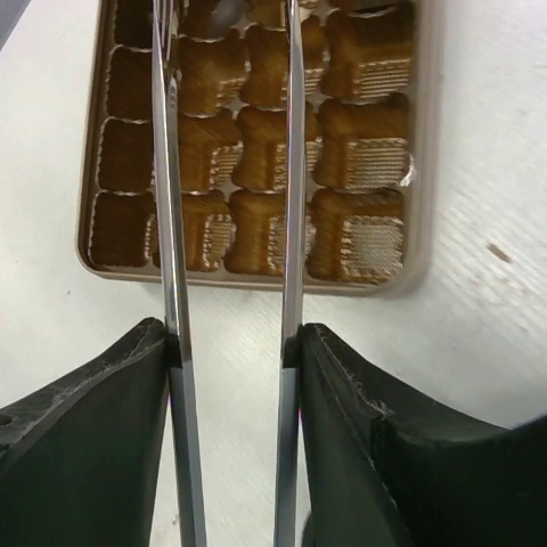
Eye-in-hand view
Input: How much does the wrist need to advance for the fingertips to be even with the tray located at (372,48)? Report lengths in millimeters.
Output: 153
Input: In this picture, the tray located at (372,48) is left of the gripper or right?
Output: right
